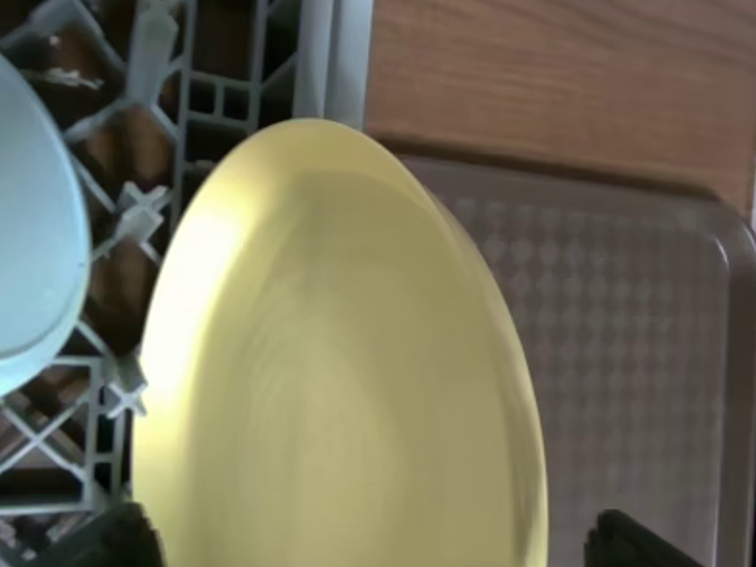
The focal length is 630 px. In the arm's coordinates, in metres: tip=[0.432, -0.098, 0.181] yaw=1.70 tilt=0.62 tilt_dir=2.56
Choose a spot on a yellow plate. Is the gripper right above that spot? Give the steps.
Yellow plate: at (338, 473)
Spot straight below the gripper: (200, 408)
Error right in the picture ≈ 0.024 m
Error up in the picture ≈ -0.009 m
Picture right, in the arm's axes = (cos(yaw), sin(yaw)) = (cos(1.70), sin(1.70)) = (-0.129, 0.992)
Picture up, in the arm's axes = (-sin(yaw), cos(yaw)) = (-0.992, -0.129)
Move = error right × picture right + error up × picture up = 0.024 × (-0.129, 0.992) + (-0.009) × (-0.992, -0.129) = (0.006, 0.025) m
Goal = tip + move = (0.432, -0.098) + (0.006, 0.025) = (0.438, -0.073) m
Distance to move = √(0.006² + 0.025²) = 0.026 m
Lined up (within 0.02 m)? 0.026 ≥ 0.02, so no
